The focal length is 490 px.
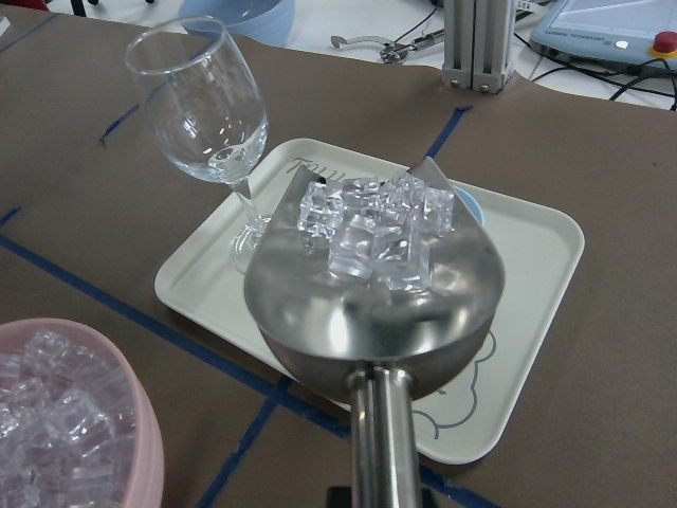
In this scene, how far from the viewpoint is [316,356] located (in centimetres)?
15.8

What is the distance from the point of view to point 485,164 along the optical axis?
461 millimetres

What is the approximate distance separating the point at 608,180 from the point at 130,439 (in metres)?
0.416

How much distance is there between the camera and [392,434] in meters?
0.135

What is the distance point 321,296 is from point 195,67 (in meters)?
0.194

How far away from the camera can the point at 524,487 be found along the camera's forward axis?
0.289 m

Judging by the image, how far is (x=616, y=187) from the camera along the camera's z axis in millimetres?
416

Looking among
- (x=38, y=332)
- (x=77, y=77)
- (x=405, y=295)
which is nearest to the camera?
(x=405, y=295)

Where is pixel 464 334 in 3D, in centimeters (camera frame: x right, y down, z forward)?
(4.1, 2.7, 16.0)

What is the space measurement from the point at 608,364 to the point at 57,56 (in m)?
0.869

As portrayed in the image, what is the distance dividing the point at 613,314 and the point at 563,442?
4.04 inches

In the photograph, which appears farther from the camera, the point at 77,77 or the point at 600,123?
the point at 77,77

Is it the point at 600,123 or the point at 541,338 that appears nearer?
the point at 541,338

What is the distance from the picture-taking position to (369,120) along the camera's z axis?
0.534m

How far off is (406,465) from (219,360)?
277mm

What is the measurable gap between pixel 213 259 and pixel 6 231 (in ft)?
0.852

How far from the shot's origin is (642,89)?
0.646 metres

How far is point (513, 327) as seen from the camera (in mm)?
353

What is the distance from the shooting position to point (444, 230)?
0.191m

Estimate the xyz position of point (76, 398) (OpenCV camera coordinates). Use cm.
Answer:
(-15.9, 8.8, 29.5)

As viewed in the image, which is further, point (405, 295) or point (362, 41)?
point (362, 41)

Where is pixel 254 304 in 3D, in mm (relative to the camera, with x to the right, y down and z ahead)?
(-31, 19, 178)

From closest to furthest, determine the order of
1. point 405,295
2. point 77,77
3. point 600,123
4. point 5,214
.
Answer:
1. point 405,295
2. point 600,123
3. point 5,214
4. point 77,77
